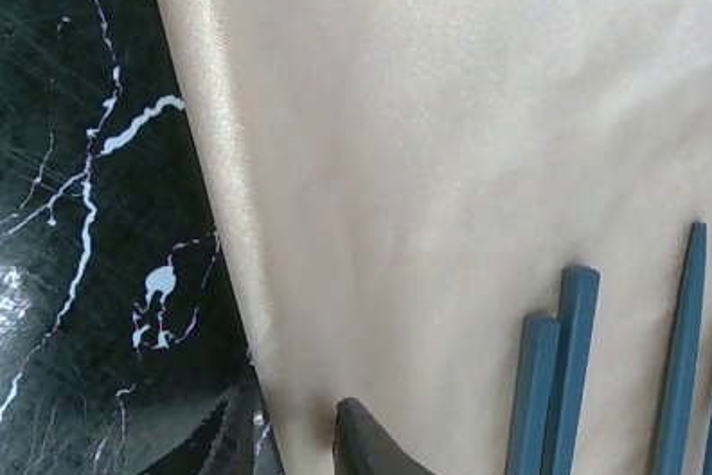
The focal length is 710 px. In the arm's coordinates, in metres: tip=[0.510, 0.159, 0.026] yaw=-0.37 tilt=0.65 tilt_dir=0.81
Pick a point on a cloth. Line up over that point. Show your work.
Cloth: at (461, 85)
Going straight down, the gripper lands at: (276, 394)
Offset right in the picture ≈ 0.041 m
Offset up in the picture ≈ 0.066 m
Picture right, in the arm's axes = (cos(yaw), sin(yaw)) = (cos(-0.37), sin(-0.37)) = (0.932, -0.362)
Picture up, in the arm's axes = (-sin(yaw), cos(yaw)) = (0.362, 0.932)
Move = offset right × picture right + offset up × picture up = 0.041 × (0.932, -0.362) + 0.066 × (0.362, 0.932) = (0.062, 0.047) m
New position = tip + move = (0.510, 0.159) + (0.062, 0.047) = (0.572, 0.206) m
Length of the move = √(0.062² + 0.047²) = 0.078 m
Lined up already (within 0.02 m)? 0.078 ≥ 0.02, so no
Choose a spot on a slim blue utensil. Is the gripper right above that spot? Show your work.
Slim blue utensil: at (689, 310)
Going straight down, the gripper lands at: (276, 394)
Offset right in the picture ≈ 0.112 m
Offset up in the picture ≈ 0.011 m
Picture right, in the arm's axes = (cos(yaw), sin(yaw)) = (cos(-0.37), sin(-0.37)) = (0.932, -0.362)
Picture up, in the arm's axes = (-sin(yaw), cos(yaw)) = (0.362, 0.932)
Move = offset right × picture right + offset up × picture up = 0.112 × (0.932, -0.362) + 0.011 × (0.362, 0.932) = (0.108, -0.030) m
New position = tip + move = (0.510, 0.159) + (0.108, -0.030) = (0.618, 0.129) m
Length of the move = √(0.108² + (-0.030)²) = 0.112 m
Lined up (within 0.02 m)? 0.112 ≥ 0.02, so no
